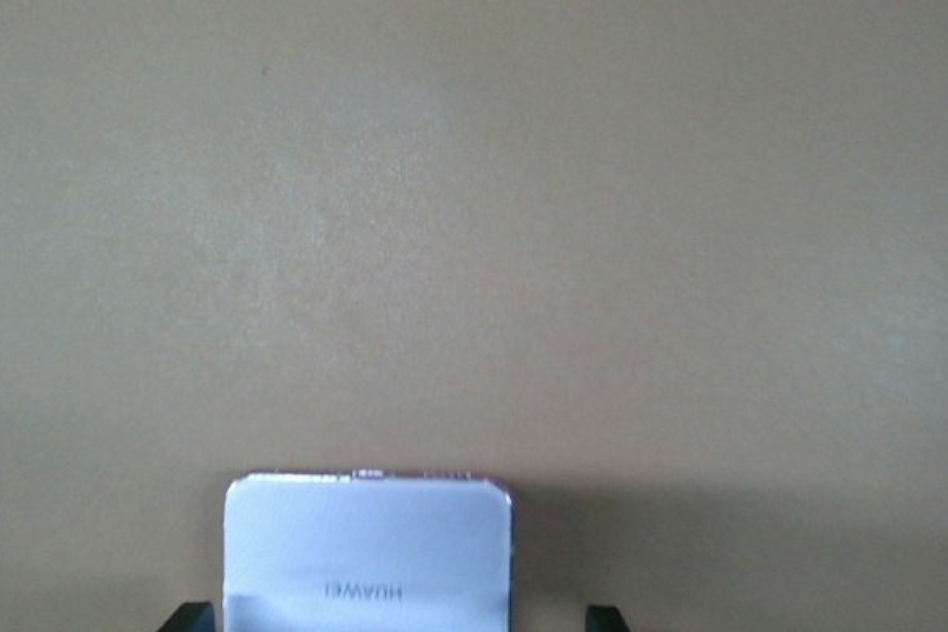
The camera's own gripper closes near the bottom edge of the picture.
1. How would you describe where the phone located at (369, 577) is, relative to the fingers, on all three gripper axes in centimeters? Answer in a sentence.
To land the fingertips on the phone located at (369, 577), translate the gripper 0.8 cm to the left, 1.8 cm up and 1.3 cm back.
